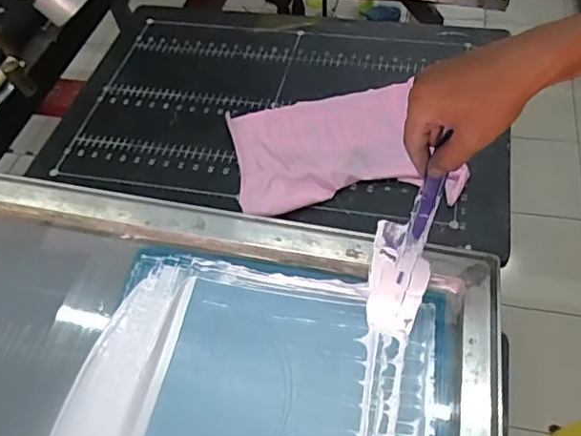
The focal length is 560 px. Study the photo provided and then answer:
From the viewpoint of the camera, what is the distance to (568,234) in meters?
1.437

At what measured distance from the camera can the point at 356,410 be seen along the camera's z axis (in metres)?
0.500

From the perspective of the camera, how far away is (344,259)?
557 millimetres

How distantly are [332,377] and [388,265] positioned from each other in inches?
4.50

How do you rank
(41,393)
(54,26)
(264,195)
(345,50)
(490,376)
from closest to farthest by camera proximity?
(490,376), (41,393), (264,195), (345,50), (54,26)

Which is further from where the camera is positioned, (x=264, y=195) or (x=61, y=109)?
(x=61, y=109)

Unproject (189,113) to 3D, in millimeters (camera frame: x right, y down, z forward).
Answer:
(-135, -141, 750)

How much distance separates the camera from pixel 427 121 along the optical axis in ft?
1.343

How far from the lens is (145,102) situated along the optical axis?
2.512 ft

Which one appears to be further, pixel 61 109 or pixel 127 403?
pixel 61 109

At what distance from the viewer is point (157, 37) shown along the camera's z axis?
84.4cm

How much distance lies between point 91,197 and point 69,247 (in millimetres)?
59

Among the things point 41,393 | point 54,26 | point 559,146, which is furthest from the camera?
point 559,146

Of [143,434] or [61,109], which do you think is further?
[61,109]

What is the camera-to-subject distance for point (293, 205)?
2.098 feet

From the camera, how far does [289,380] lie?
0.516m

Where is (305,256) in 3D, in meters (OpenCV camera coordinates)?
(0.016, 0.038, 0.562)

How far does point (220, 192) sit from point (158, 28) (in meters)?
0.349

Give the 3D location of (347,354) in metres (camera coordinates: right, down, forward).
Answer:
(0.054, 0.128, 0.529)

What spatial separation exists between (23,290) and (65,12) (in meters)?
0.461

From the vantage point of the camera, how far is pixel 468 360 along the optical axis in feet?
1.622

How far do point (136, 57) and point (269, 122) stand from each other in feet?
0.812

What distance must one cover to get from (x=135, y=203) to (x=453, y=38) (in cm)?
50.1
